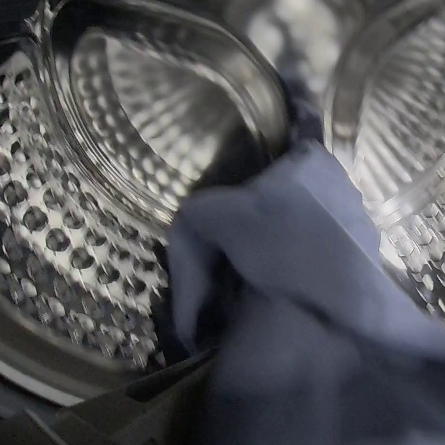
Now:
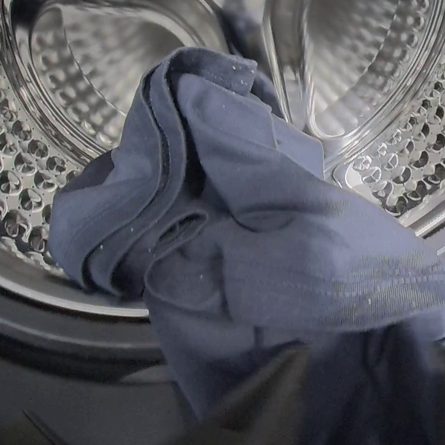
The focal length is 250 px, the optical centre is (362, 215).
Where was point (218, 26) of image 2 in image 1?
[276, 92]
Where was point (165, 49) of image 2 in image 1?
[215, 109]
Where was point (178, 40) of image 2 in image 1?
[230, 102]
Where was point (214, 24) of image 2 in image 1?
[270, 92]
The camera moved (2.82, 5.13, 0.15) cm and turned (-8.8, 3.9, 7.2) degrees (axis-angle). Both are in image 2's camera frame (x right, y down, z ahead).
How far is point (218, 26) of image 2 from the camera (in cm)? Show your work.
Same point in image 1: (276, 92)
Lens distortion: too large to triangulate
Estimated depth ≈ 17.6 cm
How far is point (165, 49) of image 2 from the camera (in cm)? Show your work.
Same point in image 1: (215, 109)
Lens distortion: too large to triangulate
Estimated depth ≈ 17.0 cm
